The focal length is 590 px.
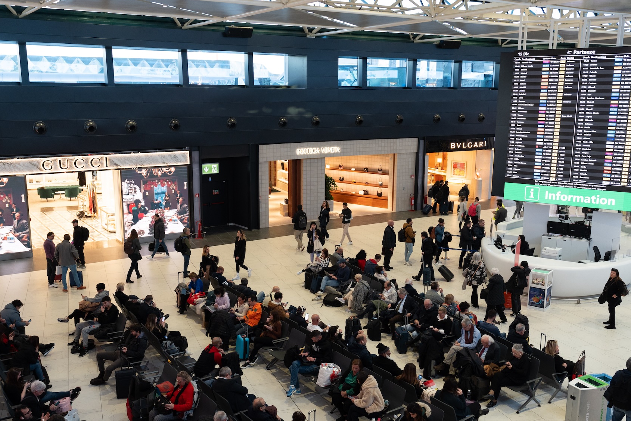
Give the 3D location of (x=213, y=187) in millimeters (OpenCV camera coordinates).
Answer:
(-4021, -913, 23298)

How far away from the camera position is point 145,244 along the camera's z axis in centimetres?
2080

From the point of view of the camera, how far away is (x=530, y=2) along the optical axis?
14827 mm

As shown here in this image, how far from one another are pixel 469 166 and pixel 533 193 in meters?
15.1

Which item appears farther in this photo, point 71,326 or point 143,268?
point 143,268

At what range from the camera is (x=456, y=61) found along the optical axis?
90.2 ft

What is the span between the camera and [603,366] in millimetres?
11505

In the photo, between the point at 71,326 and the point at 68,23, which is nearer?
the point at 71,326

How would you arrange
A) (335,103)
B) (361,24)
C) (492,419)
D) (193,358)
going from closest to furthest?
(492,419) < (193,358) < (361,24) < (335,103)

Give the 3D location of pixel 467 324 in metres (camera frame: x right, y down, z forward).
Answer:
(2.70, 2.03, 10.56)

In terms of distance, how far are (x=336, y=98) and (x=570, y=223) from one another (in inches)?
424

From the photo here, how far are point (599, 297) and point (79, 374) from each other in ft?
38.3

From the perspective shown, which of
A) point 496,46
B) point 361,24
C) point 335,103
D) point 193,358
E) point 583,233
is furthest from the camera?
point 496,46

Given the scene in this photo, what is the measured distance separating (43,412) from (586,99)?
1384 cm

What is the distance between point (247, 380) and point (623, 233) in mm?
12419

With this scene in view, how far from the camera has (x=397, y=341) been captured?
12.1 m

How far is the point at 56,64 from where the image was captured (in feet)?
60.9

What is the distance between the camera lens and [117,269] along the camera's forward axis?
17.8 m

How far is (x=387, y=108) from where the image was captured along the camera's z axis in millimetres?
25399

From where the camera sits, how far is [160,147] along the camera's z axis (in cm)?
2048

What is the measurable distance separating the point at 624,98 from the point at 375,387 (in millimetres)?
10373

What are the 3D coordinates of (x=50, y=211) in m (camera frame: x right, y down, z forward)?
(-11.61, 0.07, 25.63)

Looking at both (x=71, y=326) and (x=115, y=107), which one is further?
(x=115, y=107)
